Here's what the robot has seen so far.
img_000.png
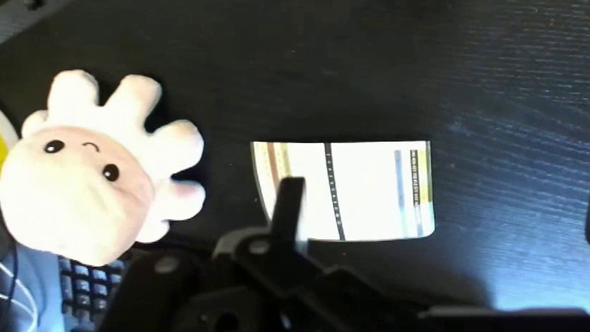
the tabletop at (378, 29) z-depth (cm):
37.3
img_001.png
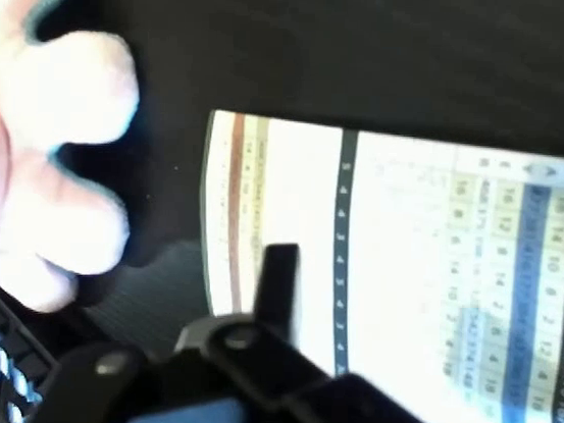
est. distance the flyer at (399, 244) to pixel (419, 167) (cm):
2.1
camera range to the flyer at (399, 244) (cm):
19.3
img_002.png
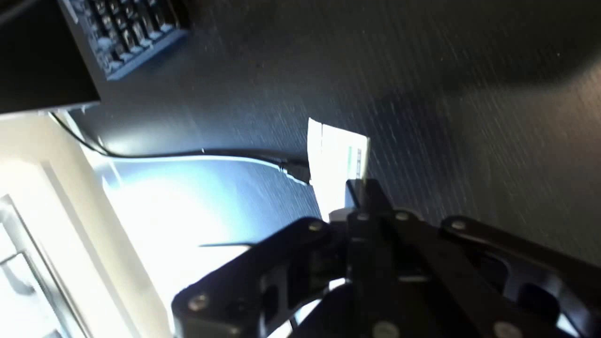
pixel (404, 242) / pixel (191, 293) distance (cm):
6.7
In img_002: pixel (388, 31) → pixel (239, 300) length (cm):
28.2
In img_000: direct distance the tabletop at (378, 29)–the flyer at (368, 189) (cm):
13.4
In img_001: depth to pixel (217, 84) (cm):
25.3
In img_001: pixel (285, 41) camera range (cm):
22.5
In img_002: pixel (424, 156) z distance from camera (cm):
32.2
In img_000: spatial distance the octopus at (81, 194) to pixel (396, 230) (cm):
25.2
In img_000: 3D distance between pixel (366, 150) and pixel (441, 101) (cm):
7.2
